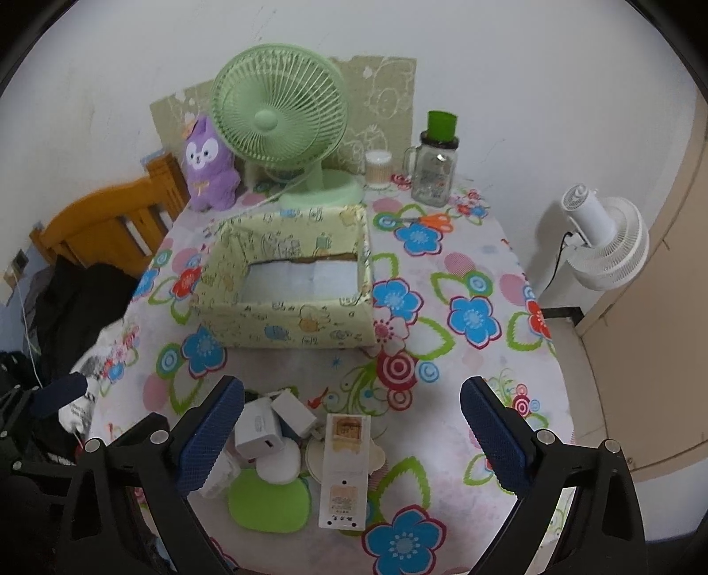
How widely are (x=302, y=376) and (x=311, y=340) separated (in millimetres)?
48

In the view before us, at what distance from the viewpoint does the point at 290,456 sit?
0.777 ft

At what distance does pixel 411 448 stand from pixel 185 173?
750 millimetres

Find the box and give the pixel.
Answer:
[288, 288]

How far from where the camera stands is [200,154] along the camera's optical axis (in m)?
0.442

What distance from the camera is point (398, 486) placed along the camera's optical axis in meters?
0.234

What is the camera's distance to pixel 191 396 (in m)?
0.296

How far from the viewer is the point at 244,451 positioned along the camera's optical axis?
22.7 cm

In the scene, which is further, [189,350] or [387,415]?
[189,350]

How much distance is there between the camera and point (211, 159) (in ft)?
1.477

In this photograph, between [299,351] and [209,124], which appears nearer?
[299,351]

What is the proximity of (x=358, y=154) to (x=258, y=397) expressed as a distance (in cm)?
53.2

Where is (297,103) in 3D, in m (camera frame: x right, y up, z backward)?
(-0.070, 0.256, -0.275)

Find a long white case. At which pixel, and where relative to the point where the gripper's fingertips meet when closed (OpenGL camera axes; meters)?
(345,469), offset (-0.007, -0.121, -0.094)

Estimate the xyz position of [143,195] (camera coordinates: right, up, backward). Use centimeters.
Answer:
(-55.7, 28.7, -52.8)

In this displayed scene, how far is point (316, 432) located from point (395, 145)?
0.572 metres

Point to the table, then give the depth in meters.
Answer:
(487, 274), 0.393 meters

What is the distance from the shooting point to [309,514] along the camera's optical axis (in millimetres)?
215

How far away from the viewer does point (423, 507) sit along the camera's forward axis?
0.217 metres

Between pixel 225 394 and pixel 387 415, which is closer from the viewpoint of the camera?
pixel 225 394
